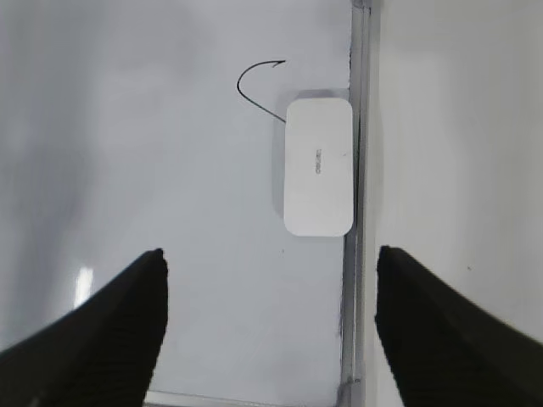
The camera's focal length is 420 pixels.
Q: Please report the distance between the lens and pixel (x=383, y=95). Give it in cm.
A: 41.6
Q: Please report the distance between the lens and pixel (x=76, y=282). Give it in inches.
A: 16.6
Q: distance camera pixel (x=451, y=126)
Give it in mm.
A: 401
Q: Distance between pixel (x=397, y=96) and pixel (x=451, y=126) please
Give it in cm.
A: 5.9
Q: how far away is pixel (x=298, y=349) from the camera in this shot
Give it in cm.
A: 37.5
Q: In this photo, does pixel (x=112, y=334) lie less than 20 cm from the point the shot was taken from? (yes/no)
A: yes
